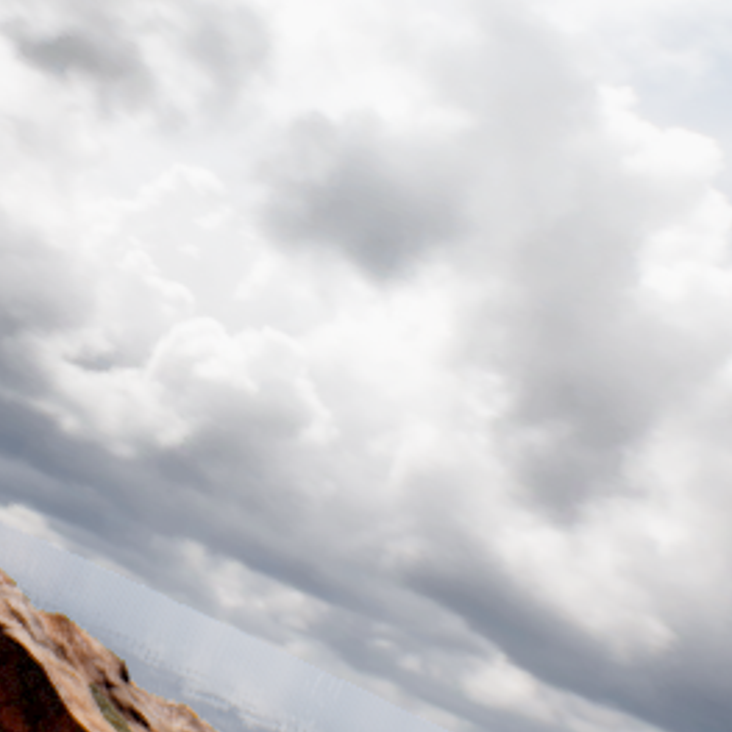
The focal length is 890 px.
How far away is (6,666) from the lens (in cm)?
3350

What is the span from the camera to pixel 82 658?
50.3m

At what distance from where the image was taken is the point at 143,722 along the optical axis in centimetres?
5215

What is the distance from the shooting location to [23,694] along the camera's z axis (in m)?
33.4
